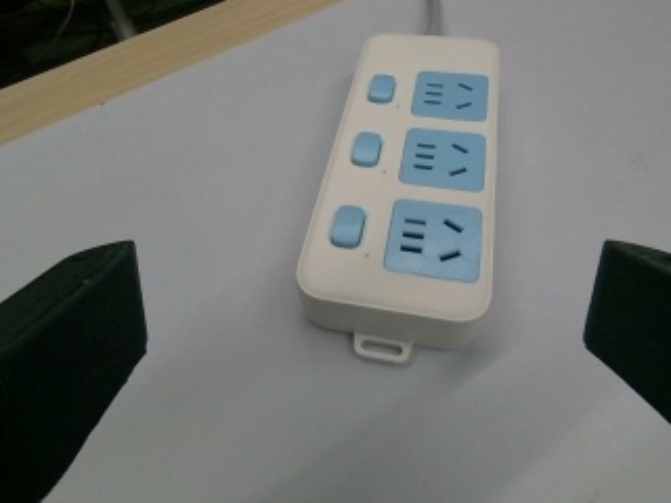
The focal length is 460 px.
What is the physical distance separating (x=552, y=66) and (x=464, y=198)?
14.8cm

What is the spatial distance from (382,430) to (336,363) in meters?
0.030

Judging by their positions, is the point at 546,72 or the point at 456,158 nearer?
the point at 456,158

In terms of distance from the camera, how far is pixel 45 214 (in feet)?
0.753

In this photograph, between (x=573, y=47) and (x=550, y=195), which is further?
(x=573, y=47)

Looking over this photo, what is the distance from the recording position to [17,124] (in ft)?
0.985

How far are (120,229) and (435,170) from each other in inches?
6.00

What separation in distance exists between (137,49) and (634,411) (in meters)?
0.370

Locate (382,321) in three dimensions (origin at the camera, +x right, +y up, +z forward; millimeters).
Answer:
(17, -26, 166)

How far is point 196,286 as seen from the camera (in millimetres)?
201

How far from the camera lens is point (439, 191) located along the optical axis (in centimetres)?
18.4

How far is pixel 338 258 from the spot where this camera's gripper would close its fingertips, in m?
0.058

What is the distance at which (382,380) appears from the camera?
0.173 meters

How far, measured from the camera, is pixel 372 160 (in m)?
0.193

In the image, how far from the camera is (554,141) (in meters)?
0.236

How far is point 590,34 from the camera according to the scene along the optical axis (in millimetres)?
284

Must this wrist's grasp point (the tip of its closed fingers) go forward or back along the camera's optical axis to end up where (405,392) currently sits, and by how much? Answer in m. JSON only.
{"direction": "forward", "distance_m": 0.057}

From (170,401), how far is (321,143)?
14.7cm

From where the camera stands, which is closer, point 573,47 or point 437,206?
point 437,206

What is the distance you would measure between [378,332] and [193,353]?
75mm

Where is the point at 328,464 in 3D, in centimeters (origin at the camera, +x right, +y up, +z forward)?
(-0.3, -7.4, 15.8)

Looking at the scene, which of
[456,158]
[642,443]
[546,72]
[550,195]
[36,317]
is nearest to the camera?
[36,317]

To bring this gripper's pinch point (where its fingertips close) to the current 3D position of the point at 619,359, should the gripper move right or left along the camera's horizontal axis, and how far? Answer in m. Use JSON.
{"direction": "right", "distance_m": 0.045}

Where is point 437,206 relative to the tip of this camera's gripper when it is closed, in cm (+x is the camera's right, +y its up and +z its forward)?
(3.1, 2.4, 6.7)

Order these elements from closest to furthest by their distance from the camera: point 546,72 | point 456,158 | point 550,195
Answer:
point 456,158 < point 550,195 < point 546,72

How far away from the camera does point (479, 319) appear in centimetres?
15.7

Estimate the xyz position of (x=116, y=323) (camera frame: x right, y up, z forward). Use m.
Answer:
(-0.040, -0.013, 0.082)
